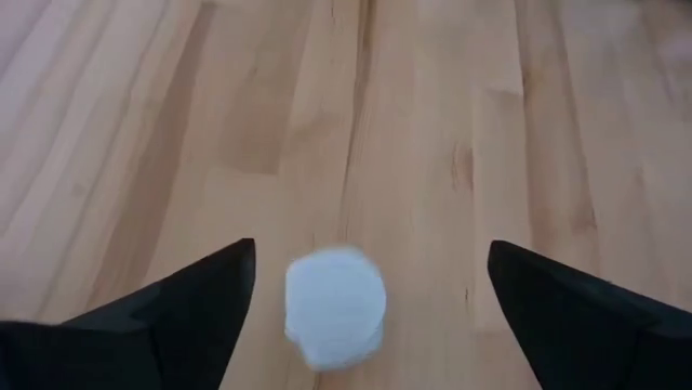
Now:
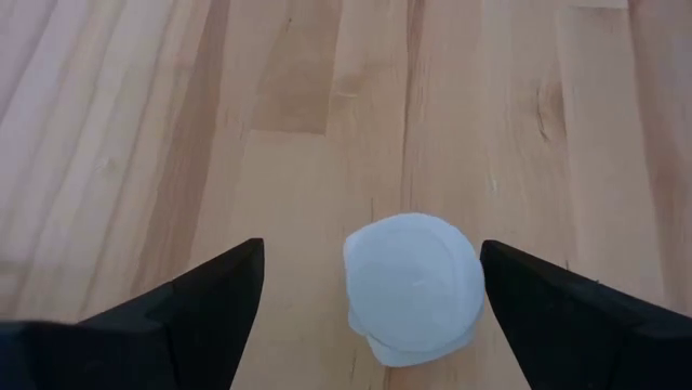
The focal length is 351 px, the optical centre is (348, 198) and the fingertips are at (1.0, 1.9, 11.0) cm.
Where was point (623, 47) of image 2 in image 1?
[518, 125]
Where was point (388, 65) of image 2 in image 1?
[338, 117]
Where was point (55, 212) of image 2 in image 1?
[15, 224]
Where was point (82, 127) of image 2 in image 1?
[49, 148]
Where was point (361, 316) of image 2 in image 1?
[295, 328]
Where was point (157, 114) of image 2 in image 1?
[124, 143]
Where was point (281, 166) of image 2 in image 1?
[237, 198]
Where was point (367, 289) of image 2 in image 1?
[303, 304]
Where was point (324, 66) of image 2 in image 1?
[282, 112]
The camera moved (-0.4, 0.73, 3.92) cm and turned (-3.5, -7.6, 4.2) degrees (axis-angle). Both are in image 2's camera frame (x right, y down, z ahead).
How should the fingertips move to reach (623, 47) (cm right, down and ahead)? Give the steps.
Same point in image 1: (518, 125)
Lens distortion: small
Corrected for the turn = (518, 125) rotated by (3.5, 7.6, -4.2) degrees = (576, 80)
Shift in x = 576 - 623 = -47 px
Pixels from centre = 576 - 348 = 228 px
Depth = (focal length * move right - pixels from centre * move ahead) / shift = (351 * (-0.4) - 228 * 3.92) / (-47) = (-140.4 - 893.76) / (-47) = -1034.16 / (-47) = 22.0 cm
Right of the camera: about 17.5 cm
Down from the camera: about -9.6 cm
From the fingertips = (right, down, depth) - fingertips = (17.5, -9.6, 22.0) - (1.0, 1.9, 11.0) = (16.5, -11.5, 11.0) cm
Between the fingers? no
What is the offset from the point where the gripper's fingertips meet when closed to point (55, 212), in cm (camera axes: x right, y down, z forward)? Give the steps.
Same point in image 1: (15, 224)
Lens distortion: small
Corrected for the turn = (15, 224) rotated by (3.5, 7.6, -4.2) degrees = (97, 221)
Shift in x = 97 - 55 = 42 px
Pixels from centre = 97 - 348 = -251 px
Depth = (focal length * move right - pixels from centre * move ahead) / shift = (351 * (-0.4) - (-251) * 3.92) / 42 = (-140.4 - (-983.92)) / 42 = 843.52 / 42 = 20.1 cm
Right of the camera: about -17.0 cm
Down from the camera: about 0.8 cm
From the fingertips = (right, down, depth) - fingertips = (-17.0, 0.8, 20.1) - (1.0, 1.9, 11.0) = (-18.0, -1.1, 9.1) cm
Between the fingers? no
